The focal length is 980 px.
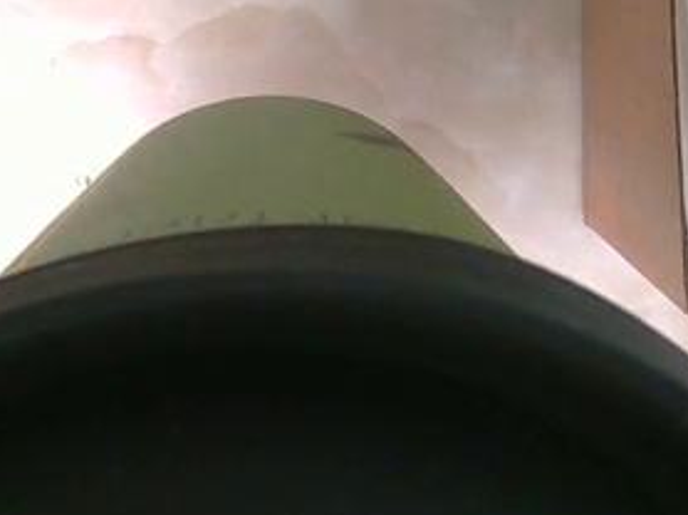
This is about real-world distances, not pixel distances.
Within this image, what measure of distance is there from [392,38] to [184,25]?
0.135 feet

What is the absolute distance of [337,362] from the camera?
61 mm

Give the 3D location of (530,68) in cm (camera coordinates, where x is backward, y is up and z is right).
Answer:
(-20.2, 3.7, 3.7)

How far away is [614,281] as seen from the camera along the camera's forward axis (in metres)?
0.215

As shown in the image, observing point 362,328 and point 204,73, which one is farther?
point 204,73

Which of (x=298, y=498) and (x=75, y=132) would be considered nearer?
(x=298, y=498)

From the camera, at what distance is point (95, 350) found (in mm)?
59

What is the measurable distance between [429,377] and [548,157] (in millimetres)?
152

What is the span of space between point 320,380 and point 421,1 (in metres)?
0.149

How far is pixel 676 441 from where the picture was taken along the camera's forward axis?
0.207ft

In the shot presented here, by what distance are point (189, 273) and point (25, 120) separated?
156mm

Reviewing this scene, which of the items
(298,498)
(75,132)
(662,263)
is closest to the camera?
(298,498)

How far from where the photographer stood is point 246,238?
61 mm

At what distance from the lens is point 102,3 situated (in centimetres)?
19.5

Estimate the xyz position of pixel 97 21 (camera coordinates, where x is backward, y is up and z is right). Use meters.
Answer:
(-0.196, 0.047, -0.049)

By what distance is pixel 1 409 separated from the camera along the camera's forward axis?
0.061m

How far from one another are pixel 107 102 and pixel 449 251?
15.0 cm

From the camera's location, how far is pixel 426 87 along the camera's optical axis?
0.663 ft

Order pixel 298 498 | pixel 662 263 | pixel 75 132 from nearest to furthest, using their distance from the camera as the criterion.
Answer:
pixel 298 498, pixel 662 263, pixel 75 132

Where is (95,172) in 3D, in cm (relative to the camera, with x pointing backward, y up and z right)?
(-20.4, 1.8, -5.2)

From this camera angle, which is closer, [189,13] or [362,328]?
[362,328]

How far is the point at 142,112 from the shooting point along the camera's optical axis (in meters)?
0.201
